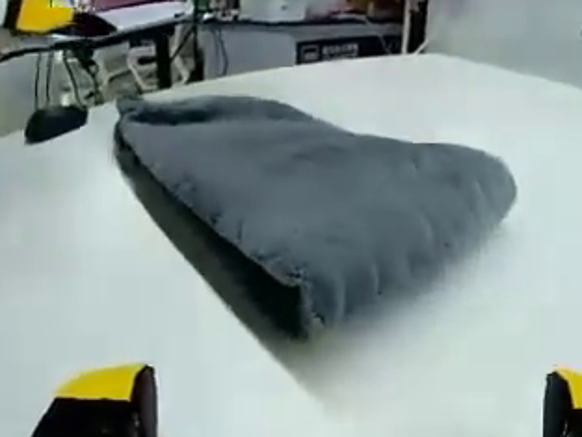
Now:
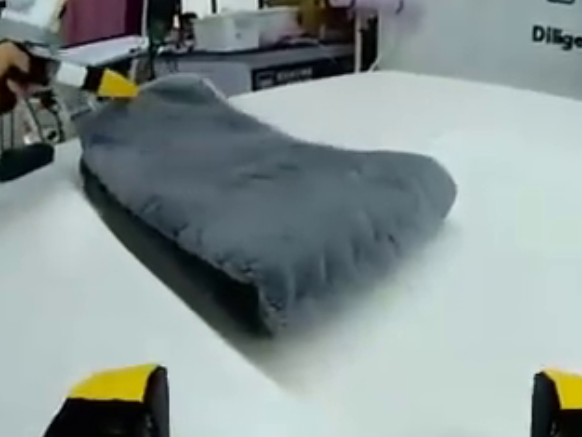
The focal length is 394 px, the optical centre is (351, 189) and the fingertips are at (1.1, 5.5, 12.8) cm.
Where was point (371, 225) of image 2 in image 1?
[432, 231]
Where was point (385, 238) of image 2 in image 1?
[445, 245]
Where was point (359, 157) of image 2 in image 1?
[414, 148]
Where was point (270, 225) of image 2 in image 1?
[317, 219]
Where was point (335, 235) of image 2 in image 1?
[393, 240]
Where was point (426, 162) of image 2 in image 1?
[486, 159]
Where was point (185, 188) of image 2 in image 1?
[225, 169]
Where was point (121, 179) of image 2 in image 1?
[157, 153]
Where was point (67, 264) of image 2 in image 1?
[92, 241]
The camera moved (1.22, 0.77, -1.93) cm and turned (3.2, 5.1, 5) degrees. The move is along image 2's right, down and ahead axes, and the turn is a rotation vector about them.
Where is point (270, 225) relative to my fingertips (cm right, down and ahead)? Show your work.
Same point in image 1: (317, 219)
Lens distortion: small
Without the rotation = (317, 219) rotated by (-3.2, -5.1, -5) degrees = (285, 246)
Disparity in y = 246 - 225 = 21 px
Pixels from centre = 246 - 189 = 57 px
Depth = (focal length * move down - pixels from centre * move ahead) / disparity = (394 * 0.77 - 57 * (-1.93)) / 21 = (303.38 - (-110.01)) / 21 = 413.39 / 21 = 19.7 cm
Right of the camera = (x - centre x) * depth / focal length = (270 - 351) * 19.7 / 394 = -4.0 cm
Down from the camera = (y - centre y) * depth / focal length = (225 - 189) * 19.7 / 394 = 1.8 cm
From the fingertips = (right, down, depth) - fingertips = (-4.0, 1.8, 19.7) - (1.1, 5.5, 12.8) = (-5.1, -3.7, 6.9) cm
Would closing now pinch that exact spot? no
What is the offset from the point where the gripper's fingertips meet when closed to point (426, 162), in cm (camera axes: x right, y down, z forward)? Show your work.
Same point in image 1: (486, 159)
Lens distortion: too large to triangulate
Estimated depth: about 27.9 cm
Right of the camera = (x - centre x) * depth / focal length = (426 - 351) * 27.9 / 394 = 5.3 cm
Down from the camera = (y - centre y) * depth / focal length = (162 - 189) * 27.9 / 394 = -1.9 cm
From the fingertips = (right, down, depth) - fingertips = (5.3, -1.9, 27.9) - (1.1, 5.5, 12.8) = (4.2, -7.4, 15.1) cm
Would closing now pinch that exact spot? no
